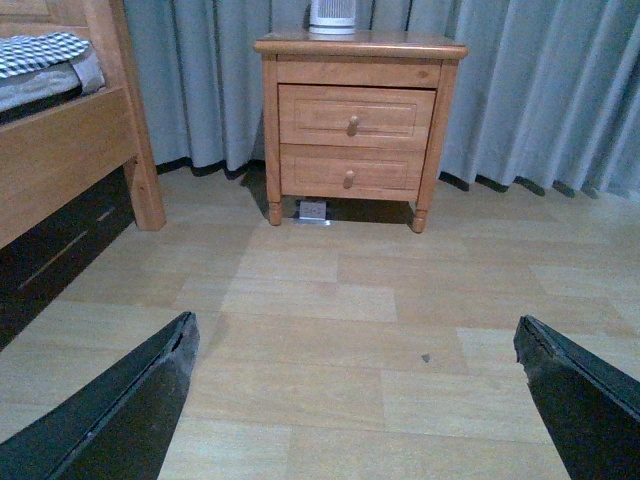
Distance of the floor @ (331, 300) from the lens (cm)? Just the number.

90.5

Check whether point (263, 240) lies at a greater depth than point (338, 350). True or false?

True.

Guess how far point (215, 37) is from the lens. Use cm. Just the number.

116.9

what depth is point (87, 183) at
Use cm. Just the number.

81.3

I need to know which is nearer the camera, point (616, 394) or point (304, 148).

point (616, 394)

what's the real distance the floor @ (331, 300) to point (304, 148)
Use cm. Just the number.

39.8

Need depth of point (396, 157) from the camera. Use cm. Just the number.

102.0

